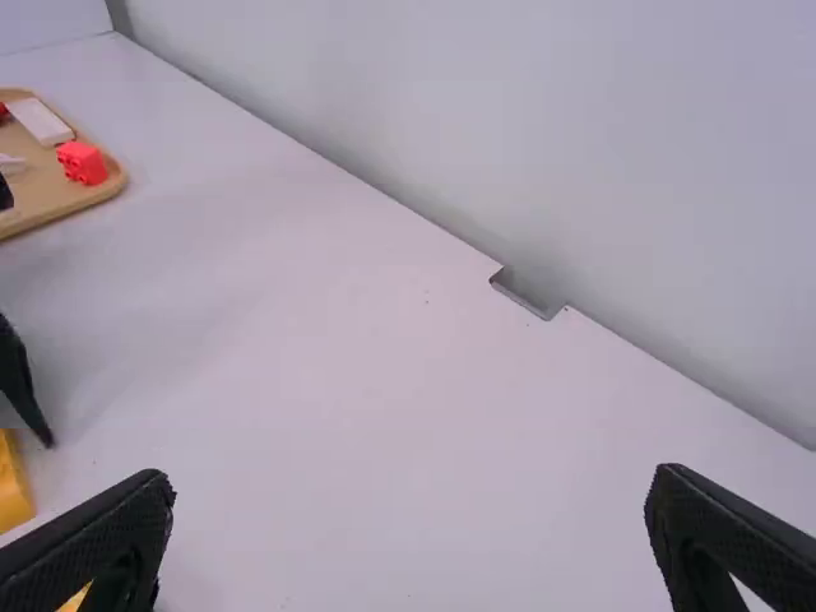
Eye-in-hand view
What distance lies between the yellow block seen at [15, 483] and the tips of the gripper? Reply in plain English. The gap between the jaw tips and the yellow block seen at [15, 483] is about 29.2 cm.
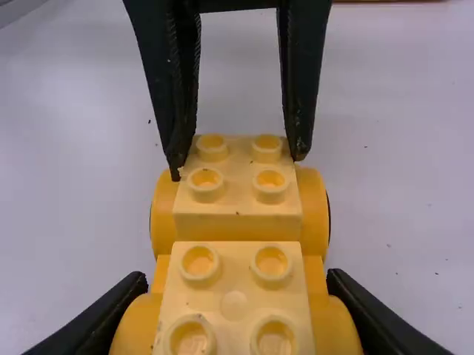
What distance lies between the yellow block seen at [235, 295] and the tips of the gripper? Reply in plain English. The gap between the jaw tips and the yellow block seen at [235, 295] is about 3.2 cm.
